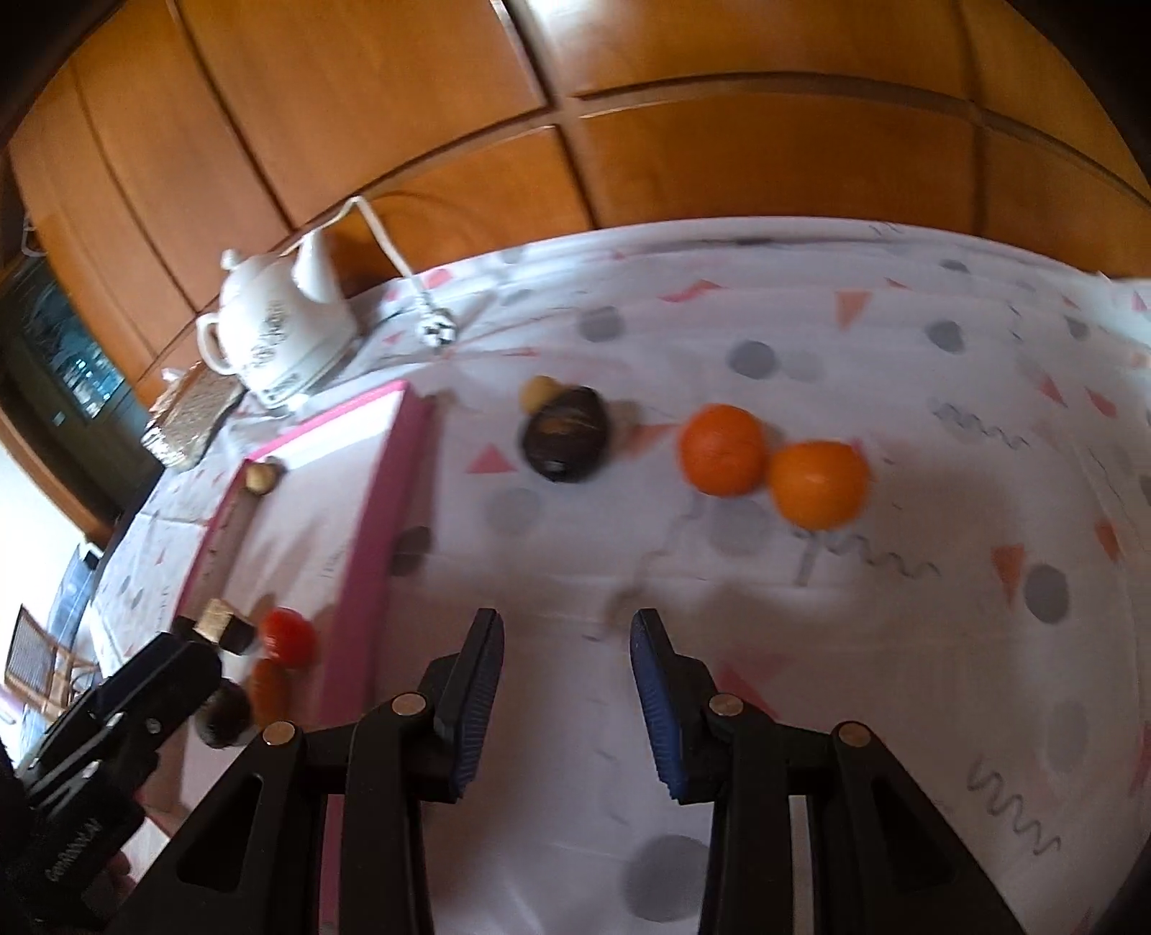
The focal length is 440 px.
### Does dragging the tray at (375, 532) rightward take it away from the middle of the image?
[1] no
[2] yes
[1] no

### Would cropping away the right half of this picture keep the part of the tray at (375, 532) in view?
[1] no
[2] yes
[2] yes

